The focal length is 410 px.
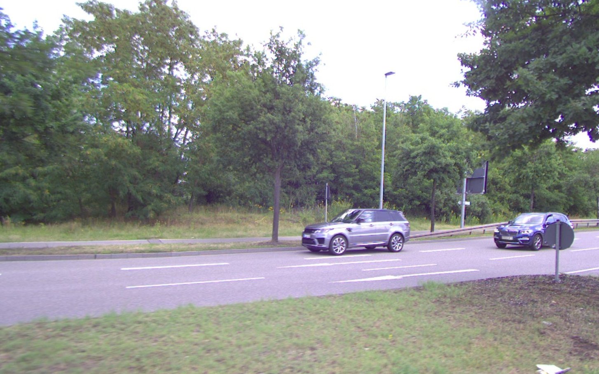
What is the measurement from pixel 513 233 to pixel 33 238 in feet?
70.9

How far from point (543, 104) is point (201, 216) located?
2332cm

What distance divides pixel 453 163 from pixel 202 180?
19.9 metres

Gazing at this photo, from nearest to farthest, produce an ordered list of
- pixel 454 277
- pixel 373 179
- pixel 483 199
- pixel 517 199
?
pixel 454 277 → pixel 373 179 → pixel 483 199 → pixel 517 199

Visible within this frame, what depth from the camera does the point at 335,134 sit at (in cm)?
1802

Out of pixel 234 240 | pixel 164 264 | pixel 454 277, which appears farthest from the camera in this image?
pixel 234 240

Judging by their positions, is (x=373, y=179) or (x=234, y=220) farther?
(x=373, y=179)

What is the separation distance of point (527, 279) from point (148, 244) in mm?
13242

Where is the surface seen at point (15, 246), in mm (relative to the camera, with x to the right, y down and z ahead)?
(-10633, 2141, 15459)

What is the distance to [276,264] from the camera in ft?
40.8

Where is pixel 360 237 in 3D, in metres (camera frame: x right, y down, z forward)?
(2.43, 1.94, 15.99)

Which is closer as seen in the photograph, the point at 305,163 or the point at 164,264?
the point at 164,264

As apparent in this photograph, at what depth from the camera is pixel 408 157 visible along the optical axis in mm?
23303

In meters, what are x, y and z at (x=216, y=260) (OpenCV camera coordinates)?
(-2.70, 2.33, 13.31)

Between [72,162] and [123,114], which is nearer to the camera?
[72,162]

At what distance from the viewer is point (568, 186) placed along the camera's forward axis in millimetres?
38162

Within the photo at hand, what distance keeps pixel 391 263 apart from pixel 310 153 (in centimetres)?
861

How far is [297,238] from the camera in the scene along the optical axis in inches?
793

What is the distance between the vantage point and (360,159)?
3328cm

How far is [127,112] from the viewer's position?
21599 mm

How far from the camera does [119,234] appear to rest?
65.3 ft

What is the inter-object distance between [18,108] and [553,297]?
7990mm

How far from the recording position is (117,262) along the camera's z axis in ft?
41.6
